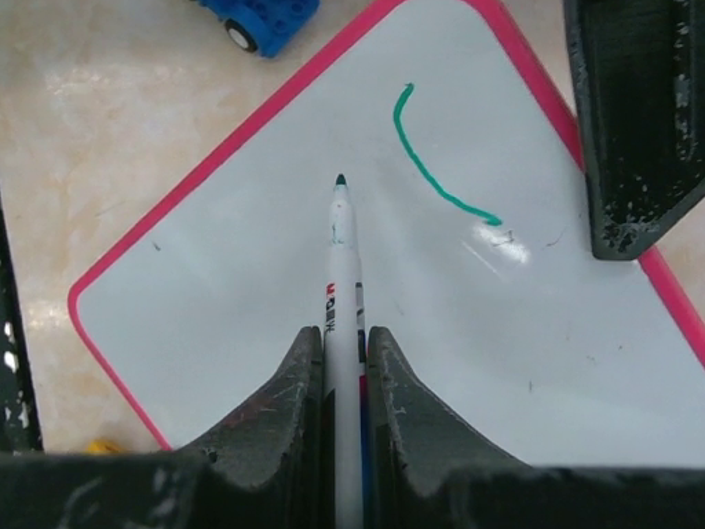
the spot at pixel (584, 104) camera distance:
14.5 cm
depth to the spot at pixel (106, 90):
36.7 cm
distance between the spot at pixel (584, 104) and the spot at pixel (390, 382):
9.0 cm
